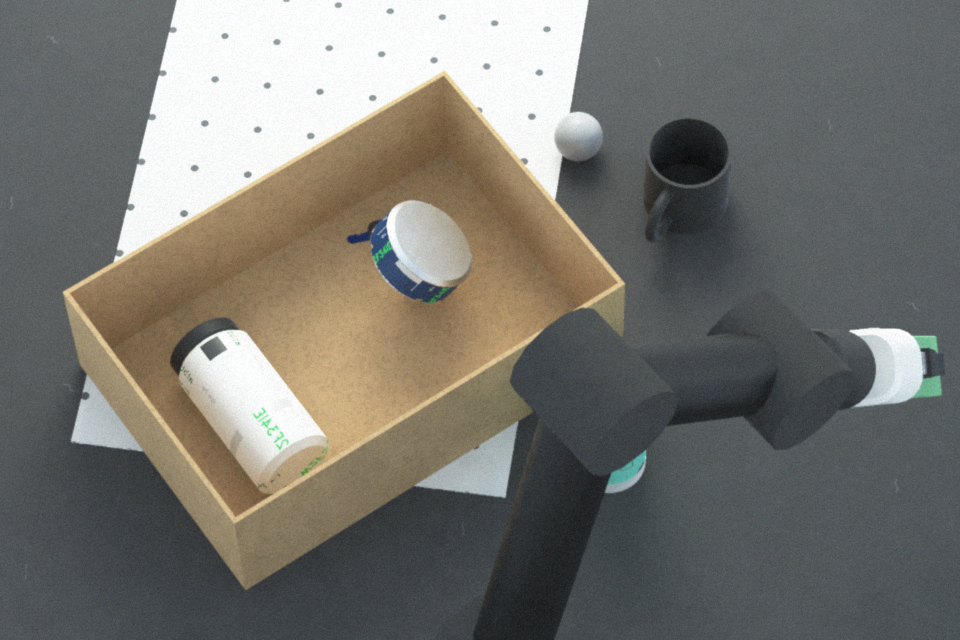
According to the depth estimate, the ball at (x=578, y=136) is 2.95 m from the camera.
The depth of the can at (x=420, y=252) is 2.83 m.
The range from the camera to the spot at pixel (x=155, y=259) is 2.83 m.
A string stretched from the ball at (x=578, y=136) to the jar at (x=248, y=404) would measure 0.39 m.
